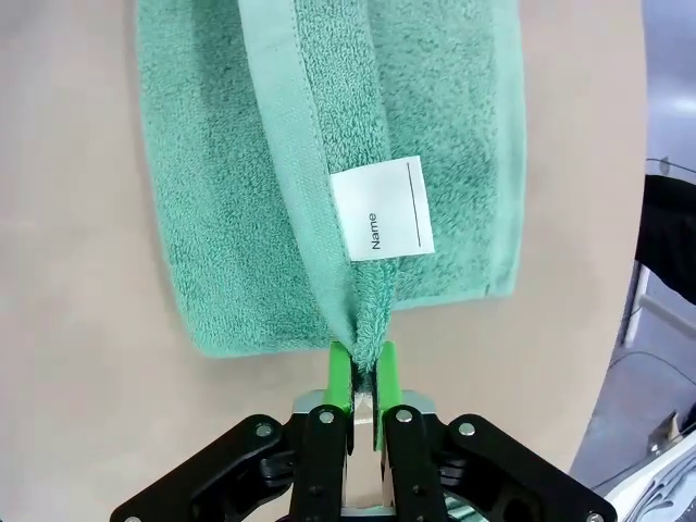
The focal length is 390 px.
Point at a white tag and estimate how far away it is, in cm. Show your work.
Location: (381, 209)
Opposite edges: (339, 219), (427, 203)
Apparent size = sqrt((427 - 339)^2 + (219 - 203)^2) = 89 px
Physical size ≈ 2.9 cm
Distance from the camera = focal length * physical size / apparent size = 390 * 2.9 / 89 = 12.7 cm
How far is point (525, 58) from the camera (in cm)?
17.3
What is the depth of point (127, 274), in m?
0.174
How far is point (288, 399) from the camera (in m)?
0.216
